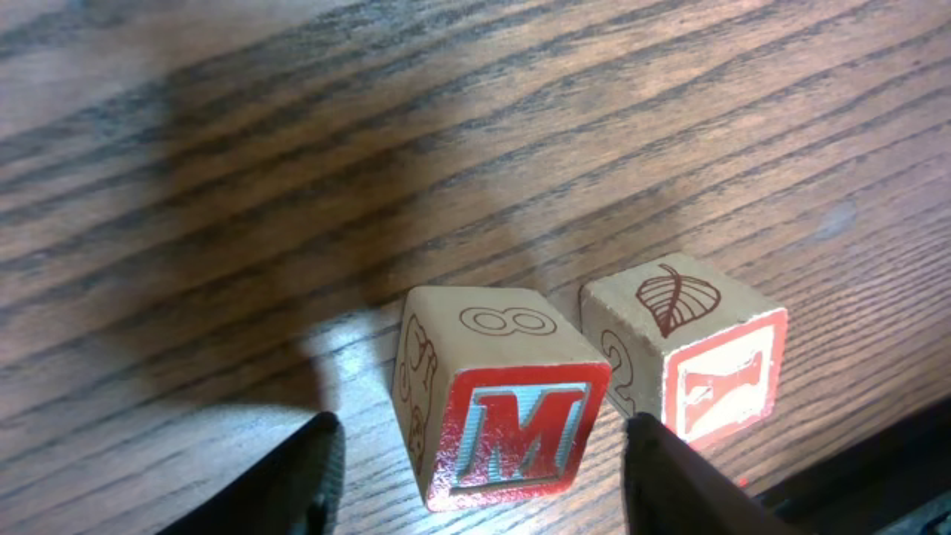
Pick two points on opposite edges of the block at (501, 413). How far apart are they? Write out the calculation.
Real span ~ 3.9 cm
Endpoints: (501, 289), (501, 501)
Span in pixels = 501 - 289 = 212 px
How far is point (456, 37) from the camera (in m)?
0.081
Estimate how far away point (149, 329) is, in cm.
8.3
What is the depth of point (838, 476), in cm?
18.2
